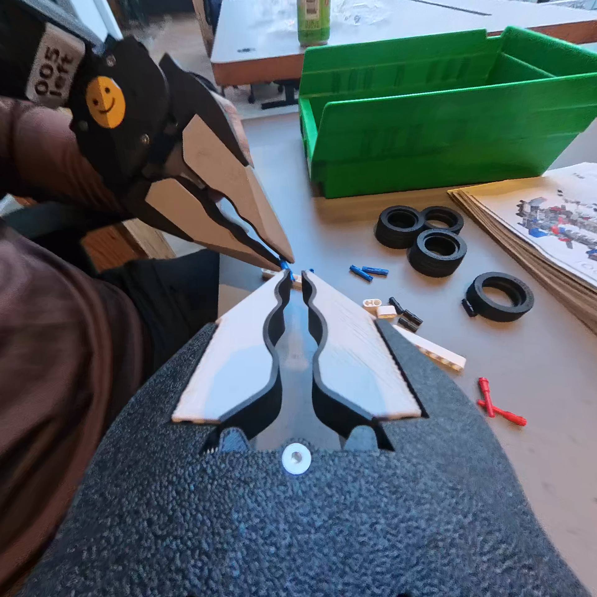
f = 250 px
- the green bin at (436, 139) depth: 26 centimetres
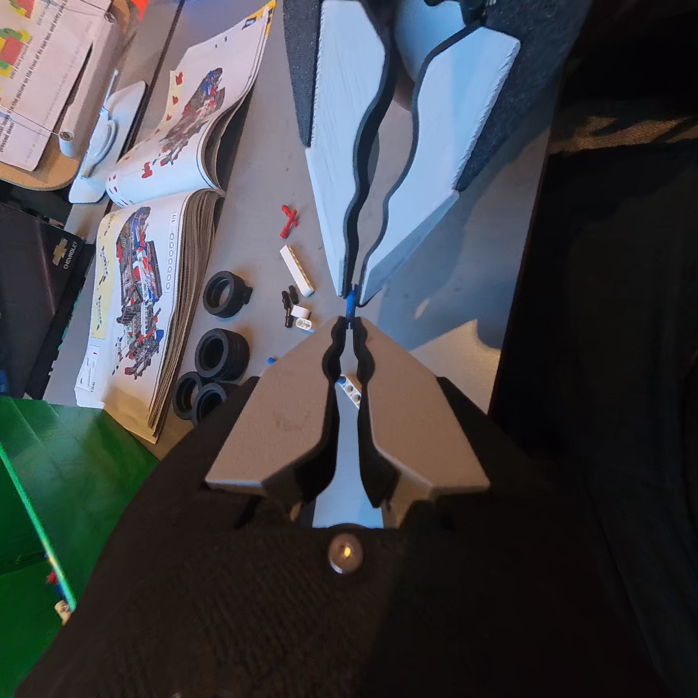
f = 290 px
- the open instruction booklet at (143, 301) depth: 32 centimetres
